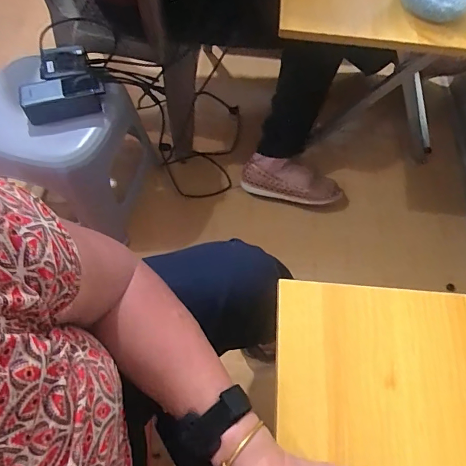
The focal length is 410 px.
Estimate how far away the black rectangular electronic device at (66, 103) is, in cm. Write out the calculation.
Opposite edges: (20, 105), (104, 88)
Physical span ~ 15.1 cm
Apparent span = sqrt((104 - 20)**2 + (105 - 88)**2) = 86 px
Depth = focal length * physical span / apparent span = 410 * 15.1 / 86 = 72.0 cm
